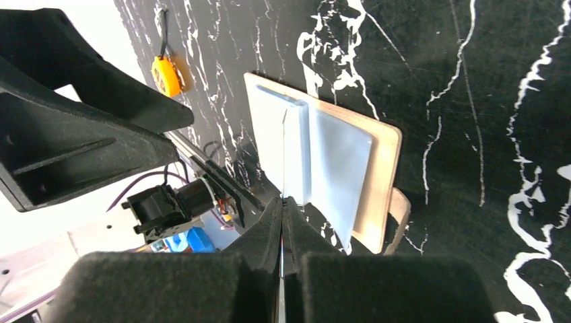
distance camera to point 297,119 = 21.2 cm
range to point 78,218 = 70.9 cm
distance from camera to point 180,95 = 47.4 cm
